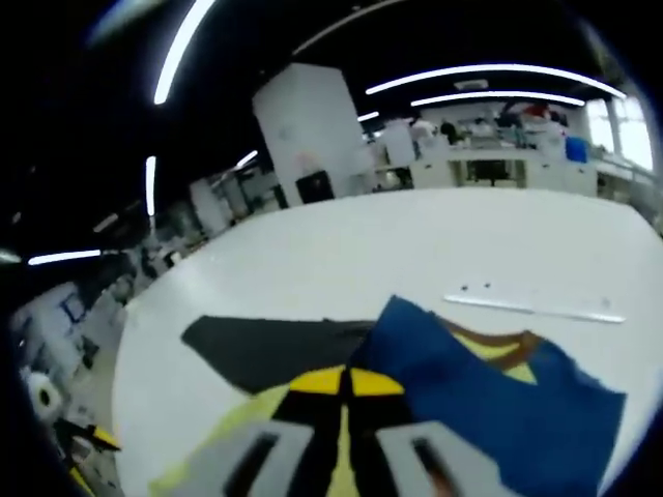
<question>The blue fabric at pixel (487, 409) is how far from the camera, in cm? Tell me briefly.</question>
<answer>From the viewpoint of this photo, the blue fabric at pixel (487, 409) is 11.9cm away.</answer>
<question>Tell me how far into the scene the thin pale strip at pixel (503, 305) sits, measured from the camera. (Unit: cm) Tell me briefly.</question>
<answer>The range from the camera to the thin pale strip at pixel (503, 305) is 21.5cm.</answer>
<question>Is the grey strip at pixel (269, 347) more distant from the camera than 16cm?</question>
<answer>yes</answer>
